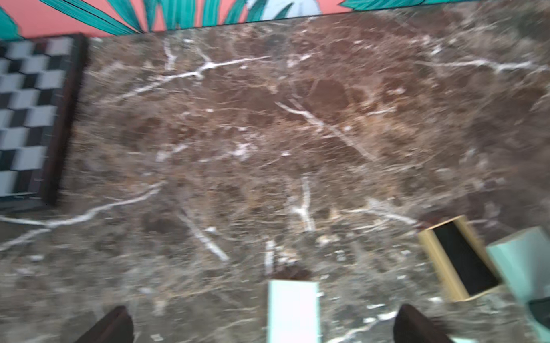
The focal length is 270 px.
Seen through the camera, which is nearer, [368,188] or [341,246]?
[341,246]

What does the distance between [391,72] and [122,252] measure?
0.472 m

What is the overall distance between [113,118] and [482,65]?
60.1cm

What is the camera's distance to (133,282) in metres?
0.322

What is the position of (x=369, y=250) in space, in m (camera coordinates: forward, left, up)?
(0.344, -0.116, -0.092)

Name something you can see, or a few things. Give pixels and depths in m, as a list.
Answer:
- closed mint box (292, 324): 0.286 m

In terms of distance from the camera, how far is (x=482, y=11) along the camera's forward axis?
506mm

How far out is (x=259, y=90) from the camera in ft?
1.423

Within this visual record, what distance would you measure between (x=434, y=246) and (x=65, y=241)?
18.14 inches

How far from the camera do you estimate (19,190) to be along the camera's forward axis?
1.087ft

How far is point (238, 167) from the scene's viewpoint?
1.254 feet

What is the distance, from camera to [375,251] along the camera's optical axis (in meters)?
0.344

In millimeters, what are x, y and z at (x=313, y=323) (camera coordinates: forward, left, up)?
(287, -40, -148)

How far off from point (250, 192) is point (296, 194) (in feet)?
0.204

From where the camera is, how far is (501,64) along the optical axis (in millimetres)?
459

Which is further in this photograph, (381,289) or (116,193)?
(116,193)

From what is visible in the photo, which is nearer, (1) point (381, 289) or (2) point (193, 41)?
(1) point (381, 289)

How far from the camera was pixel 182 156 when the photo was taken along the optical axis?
1.270ft
